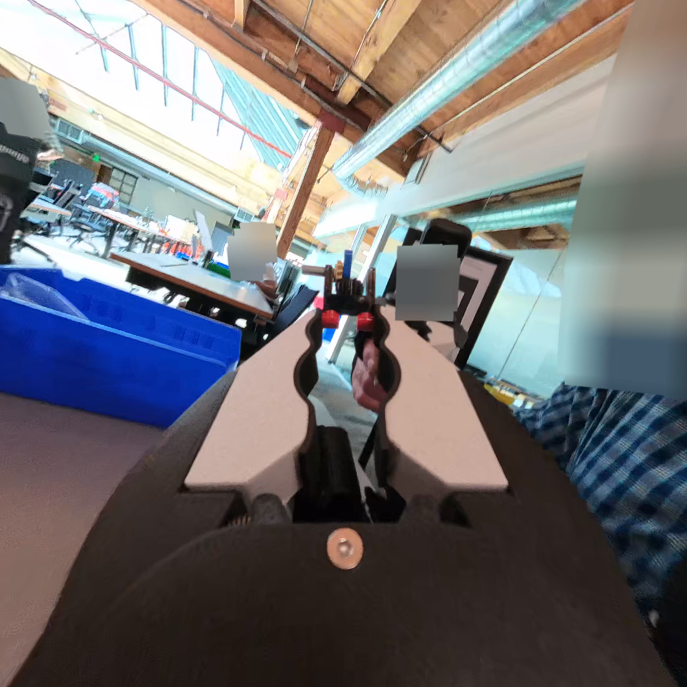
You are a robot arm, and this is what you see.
Query: Length of the straight line joining point (530, 443) and point (565, 7), in cm? Roughly is fine.
Result: 224
Query: Can you tell how far point (526, 146) is from the camera, in cm? Roughly is fine.
Result: 239
Query: Which object lies further away from the lens, point (18, 502) or point (565, 7)?
Result: point (565, 7)
Query: What's the straight distance from point (364, 553) over to point (210, 335), in cm? Roughly is fine.
Result: 53
Query: Who's farther from the camera here, point (364, 553) or point (530, 443)?
Result: point (530, 443)
Query: What's the distance from my viewpoint to point (210, 335), in cm? Roughly is fine.
Result: 53
Query: Say the depth of point (524, 347). (in cm) Roughly is fine.
Result: 278
